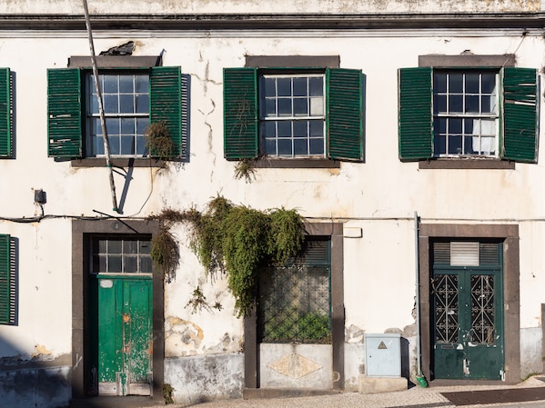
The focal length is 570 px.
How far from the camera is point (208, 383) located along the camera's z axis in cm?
932

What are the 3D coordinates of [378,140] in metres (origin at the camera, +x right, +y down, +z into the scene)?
(1.73, -1.04, 9.38)

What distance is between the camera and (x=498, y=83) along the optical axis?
9.42 meters

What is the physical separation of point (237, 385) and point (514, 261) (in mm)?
4910

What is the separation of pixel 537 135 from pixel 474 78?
1.37 m

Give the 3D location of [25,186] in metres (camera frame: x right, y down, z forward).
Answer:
(-4.09, -0.29, 9.47)

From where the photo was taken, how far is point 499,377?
9.35 metres

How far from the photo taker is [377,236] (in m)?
9.33

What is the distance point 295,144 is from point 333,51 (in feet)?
5.44

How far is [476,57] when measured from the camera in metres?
9.32

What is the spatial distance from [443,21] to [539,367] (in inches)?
228

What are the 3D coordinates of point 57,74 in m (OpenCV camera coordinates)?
(-3.52, -2.12, 9.40)

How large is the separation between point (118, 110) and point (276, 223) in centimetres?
326

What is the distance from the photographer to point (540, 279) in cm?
926

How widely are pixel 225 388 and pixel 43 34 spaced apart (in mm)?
6556

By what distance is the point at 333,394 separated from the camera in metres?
9.16

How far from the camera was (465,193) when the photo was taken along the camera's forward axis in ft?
30.6

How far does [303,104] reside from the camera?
376 inches
